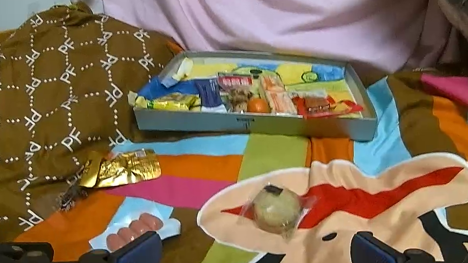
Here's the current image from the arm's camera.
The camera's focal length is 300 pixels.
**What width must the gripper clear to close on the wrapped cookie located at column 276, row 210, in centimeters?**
Roughly 5.5 cm.

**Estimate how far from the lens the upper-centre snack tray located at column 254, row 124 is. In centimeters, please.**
Around 39.5 cm.

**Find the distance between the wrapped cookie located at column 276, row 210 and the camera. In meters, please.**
Close to 0.310 m.

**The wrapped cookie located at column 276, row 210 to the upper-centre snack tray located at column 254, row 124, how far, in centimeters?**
Looks like 13.4 cm.

